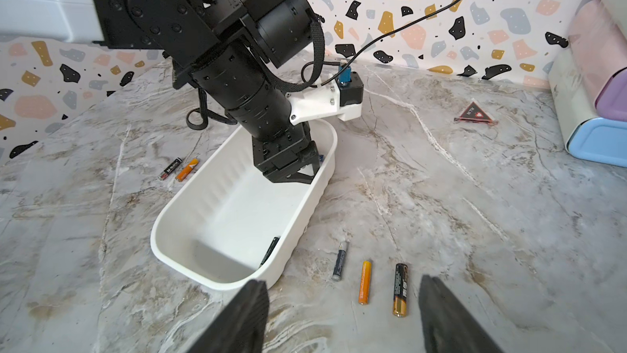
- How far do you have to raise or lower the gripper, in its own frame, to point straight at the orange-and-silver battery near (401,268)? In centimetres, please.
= 17.4 down
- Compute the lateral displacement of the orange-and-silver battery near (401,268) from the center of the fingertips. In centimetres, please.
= 6.4 to the right
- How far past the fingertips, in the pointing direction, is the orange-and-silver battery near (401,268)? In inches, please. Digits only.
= 6.0
